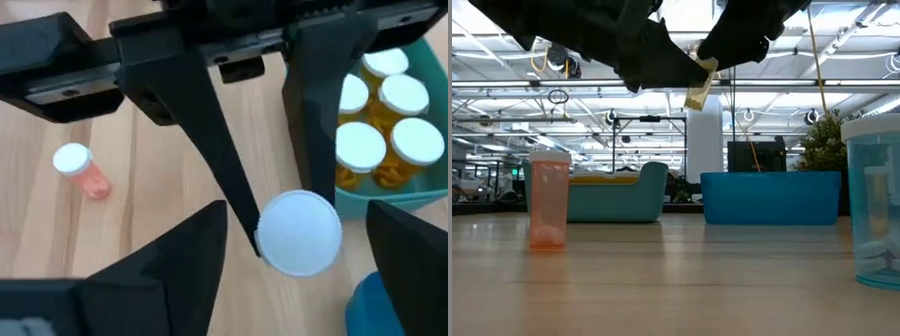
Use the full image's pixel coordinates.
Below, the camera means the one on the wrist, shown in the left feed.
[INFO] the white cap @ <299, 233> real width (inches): 1.0
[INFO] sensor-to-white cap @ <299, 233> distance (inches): 3.9
